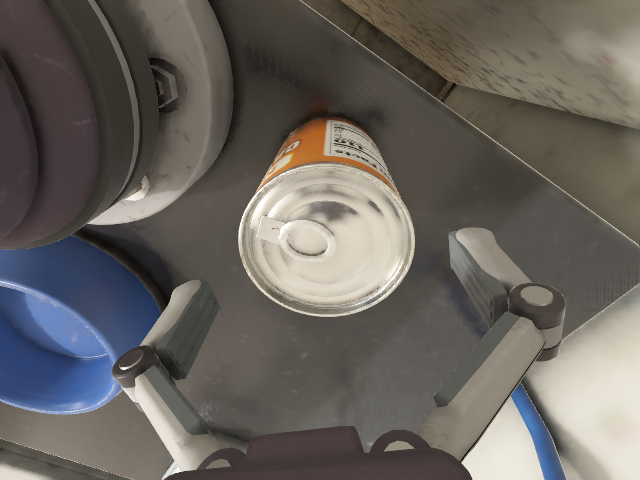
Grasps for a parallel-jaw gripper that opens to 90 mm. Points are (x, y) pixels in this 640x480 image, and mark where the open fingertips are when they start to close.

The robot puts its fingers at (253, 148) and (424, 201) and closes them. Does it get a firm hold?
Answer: Yes

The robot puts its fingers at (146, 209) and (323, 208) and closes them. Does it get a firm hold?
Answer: No

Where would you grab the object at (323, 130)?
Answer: [[239, 213], [416, 220]]

